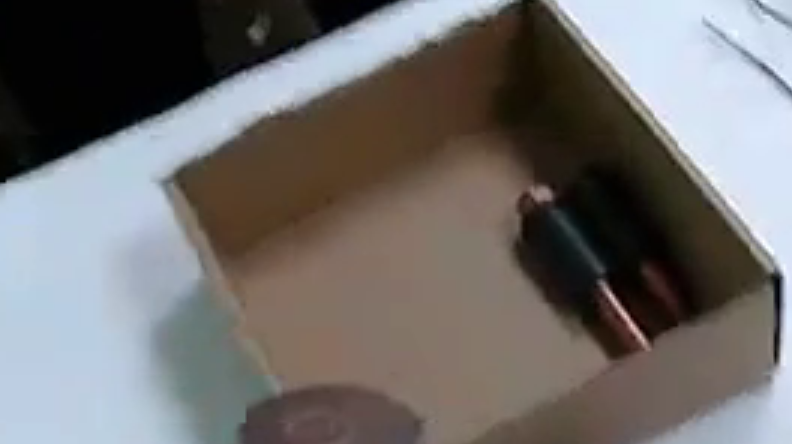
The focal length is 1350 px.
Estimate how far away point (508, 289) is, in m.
0.471
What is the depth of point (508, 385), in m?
0.450
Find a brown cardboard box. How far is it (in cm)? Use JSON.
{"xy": [352, 223], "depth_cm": 50.1}
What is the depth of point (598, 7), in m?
0.533
